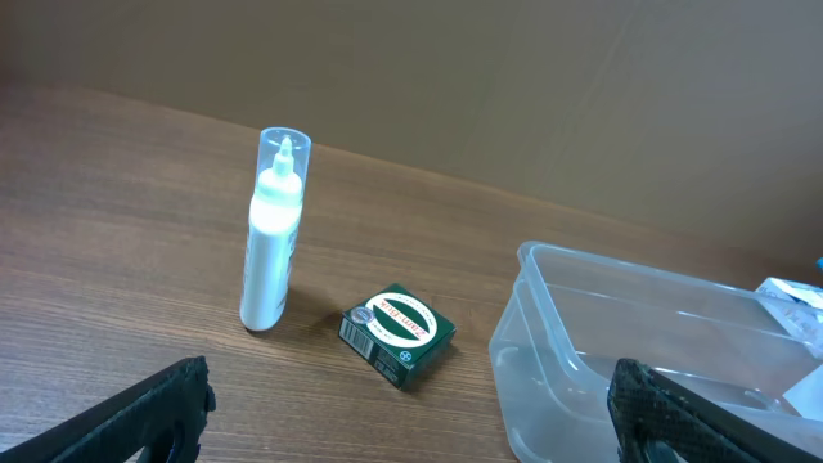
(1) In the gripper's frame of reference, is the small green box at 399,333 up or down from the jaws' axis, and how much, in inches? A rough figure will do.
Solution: 5in down
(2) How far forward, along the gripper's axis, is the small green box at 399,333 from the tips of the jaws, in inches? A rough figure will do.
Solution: 7in
